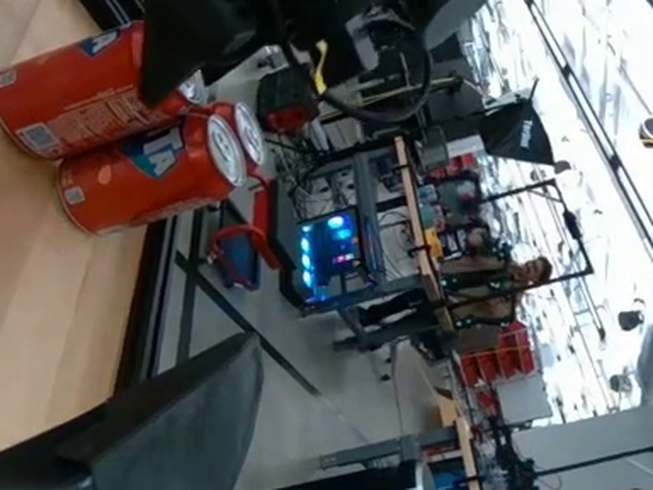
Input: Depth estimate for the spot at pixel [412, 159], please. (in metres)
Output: 3.48 m
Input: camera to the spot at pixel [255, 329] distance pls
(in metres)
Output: 2.83 m
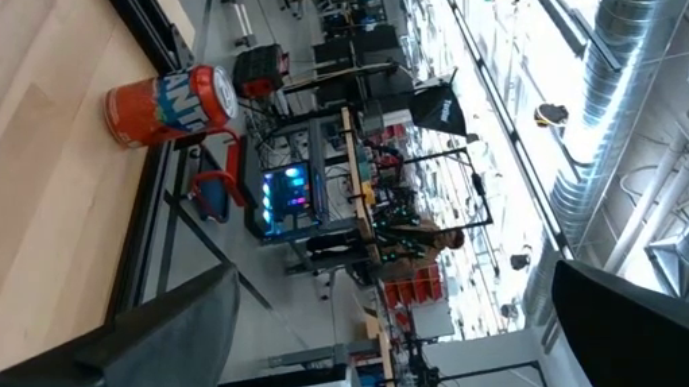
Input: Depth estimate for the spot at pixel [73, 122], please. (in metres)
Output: 0.41 m
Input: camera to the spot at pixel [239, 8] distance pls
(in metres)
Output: 3.67 m
